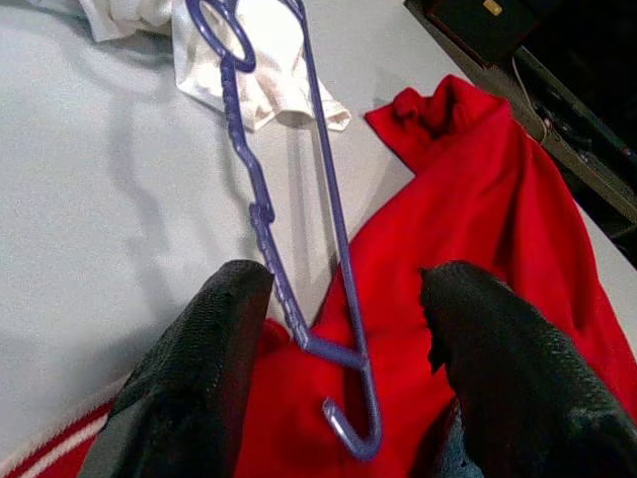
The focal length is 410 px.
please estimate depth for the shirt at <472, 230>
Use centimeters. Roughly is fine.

From where the picture was taken, the shirt at <472, 230> is about 28 cm away.

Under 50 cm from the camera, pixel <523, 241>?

yes

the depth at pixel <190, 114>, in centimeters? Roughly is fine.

Pixel <190, 114> lies at roughly 22 cm from the camera.

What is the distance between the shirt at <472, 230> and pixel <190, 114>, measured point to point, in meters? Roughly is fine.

Measured in 3D, the distance from the shirt at <472, 230> to pixel <190, 114> is 0.20 m.

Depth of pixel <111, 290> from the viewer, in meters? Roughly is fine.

From the viewpoint of this photo, pixel <111, 290> is 0.15 m away.

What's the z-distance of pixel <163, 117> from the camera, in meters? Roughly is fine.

Pixel <163, 117> is at a depth of 0.20 m.

